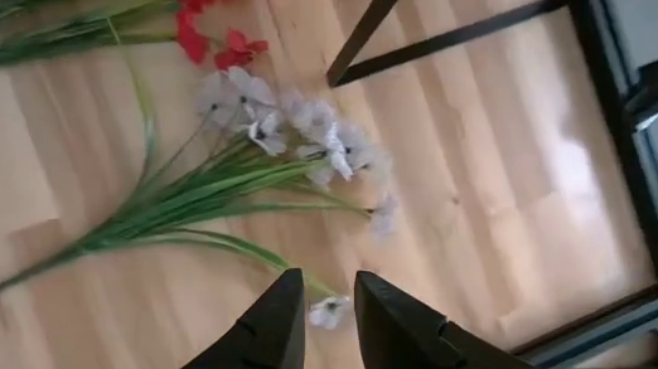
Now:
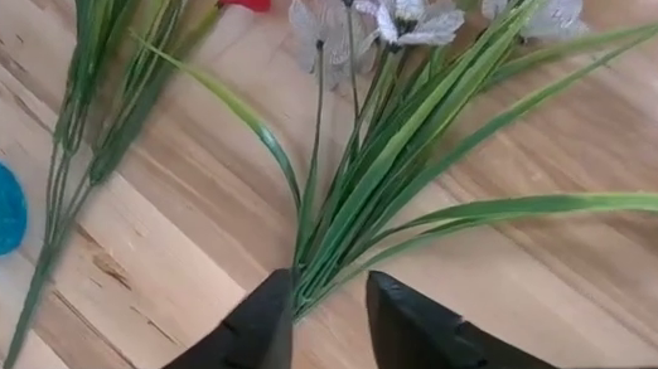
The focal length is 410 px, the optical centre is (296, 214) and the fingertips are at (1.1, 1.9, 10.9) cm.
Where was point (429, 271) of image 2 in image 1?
[189, 264]
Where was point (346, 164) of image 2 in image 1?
[187, 177]
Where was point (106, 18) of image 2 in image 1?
out of view
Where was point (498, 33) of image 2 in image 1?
[294, 166]
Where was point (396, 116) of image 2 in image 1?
[229, 170]
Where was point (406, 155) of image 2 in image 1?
[222, 193]
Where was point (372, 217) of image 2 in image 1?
[181, 216]
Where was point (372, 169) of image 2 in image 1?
[200, 189]
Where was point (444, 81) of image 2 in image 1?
[262, 170]
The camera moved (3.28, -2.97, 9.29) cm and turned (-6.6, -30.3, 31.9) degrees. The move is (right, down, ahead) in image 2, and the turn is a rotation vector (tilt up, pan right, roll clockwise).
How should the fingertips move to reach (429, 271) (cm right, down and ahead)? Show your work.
Same point in image 1: (189, 264)
Lens distortion: small
With the camera's turn undone = (189, 264) rotated by (6.6, 30.3, -31.9) degrees = (430, 207)
Parallax in y = 207 − 271 = -64 px
Pixels from centre = 207 − 214 = -7 px
Depth = (focal length × move down − pixels from centre × move ahead) / parallax = (410 × (-2.97) − (-7) × 9.29) / (-64) = (-1217.7 − (-65.03)) / (-64) = -1152.67 / (-64) = 18.0 cm
Right of the camera = (x − centre x) × depth / focal length = (429 − 296) × 18.0 / 410 = 5.8 cm
Down from the camera = (y − centre y) × depth / focal length = (271 − 214) × 18.0 / 410 = 2.5 cm
Offset = (right, down, depth) − fingertips = (5.8, 2.5, 18.0) − (1.1, 1.9, 10.9) = (4.7, 0.6, 7.1) cm
Between the fingers? no
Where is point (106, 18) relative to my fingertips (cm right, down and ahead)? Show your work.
Same point in image 1: out of view, so can't triangulate
Estimated depth ≈ 20.5 cm
Right of the camera ≈ -9.6 cm
Down from the camera ≈ -10.0 cm
Offset = (right, down, depth) − fingertips = (-9.6, -10.0, 20.5) − (1.1, 1.9, 10.9) = (-10.7, -11.9, 9.6) cm
Between the fingers? no
